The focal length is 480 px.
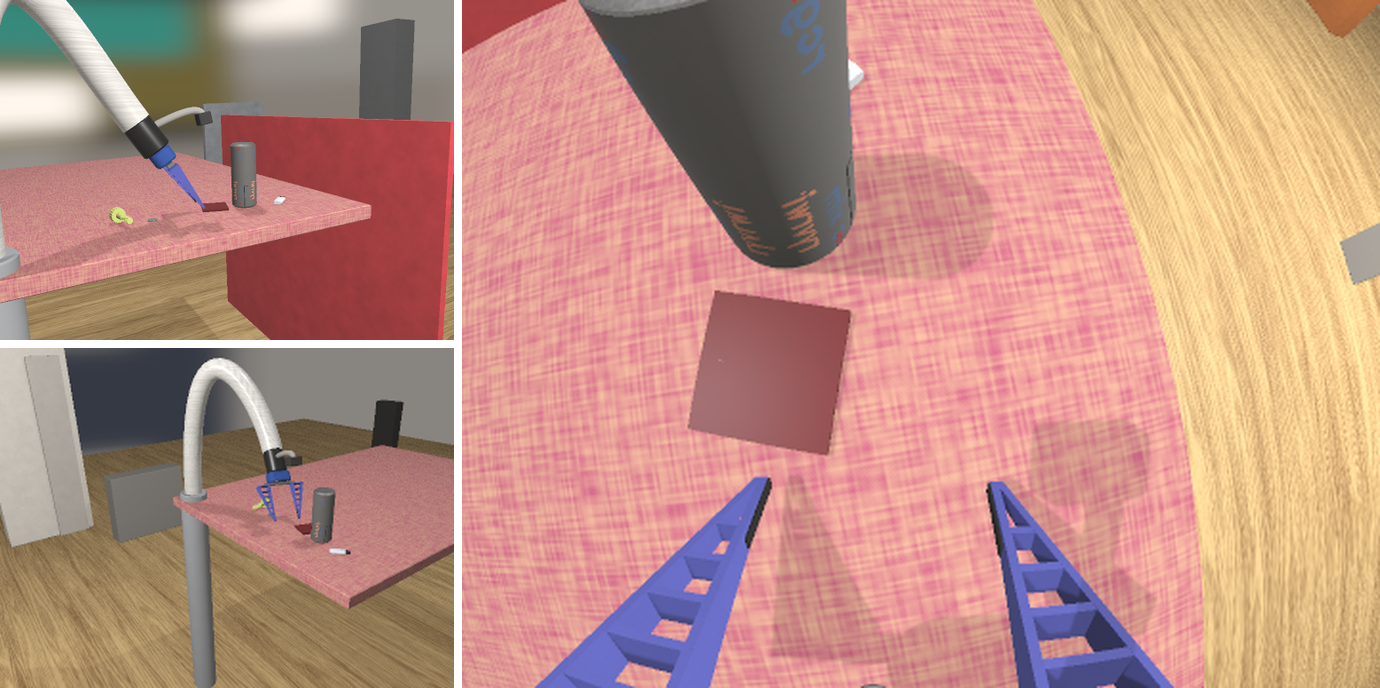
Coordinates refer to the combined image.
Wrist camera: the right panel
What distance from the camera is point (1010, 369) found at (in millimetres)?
181

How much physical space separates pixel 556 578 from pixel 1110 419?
246mm

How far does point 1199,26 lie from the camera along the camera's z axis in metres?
1.330

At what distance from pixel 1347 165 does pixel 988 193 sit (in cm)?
215.4

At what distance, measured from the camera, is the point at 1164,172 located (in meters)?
1.151

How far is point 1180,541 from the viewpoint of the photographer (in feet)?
0.575

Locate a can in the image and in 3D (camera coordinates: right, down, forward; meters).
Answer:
(748, 111), at (-0.035, -0.047, 0.084)

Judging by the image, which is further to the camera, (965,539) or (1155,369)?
(1155,369)

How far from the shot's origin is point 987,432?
0.176 m

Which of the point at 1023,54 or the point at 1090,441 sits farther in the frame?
the point at 1023,54

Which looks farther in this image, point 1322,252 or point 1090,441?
point 1322,252

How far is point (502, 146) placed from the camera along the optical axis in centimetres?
17.7

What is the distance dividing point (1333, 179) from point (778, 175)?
2.080 metres

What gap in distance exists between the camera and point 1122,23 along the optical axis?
4.152 feet

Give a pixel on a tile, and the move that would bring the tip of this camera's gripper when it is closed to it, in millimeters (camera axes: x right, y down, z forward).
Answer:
(771, 372), offset (-41, -36, 19)

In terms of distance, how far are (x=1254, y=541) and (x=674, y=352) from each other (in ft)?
4.568

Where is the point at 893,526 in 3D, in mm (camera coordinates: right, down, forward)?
(-10, 67, 166)

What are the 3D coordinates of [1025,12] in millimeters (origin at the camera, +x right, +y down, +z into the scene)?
(61, -187, 221)

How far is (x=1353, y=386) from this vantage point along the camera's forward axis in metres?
1.114
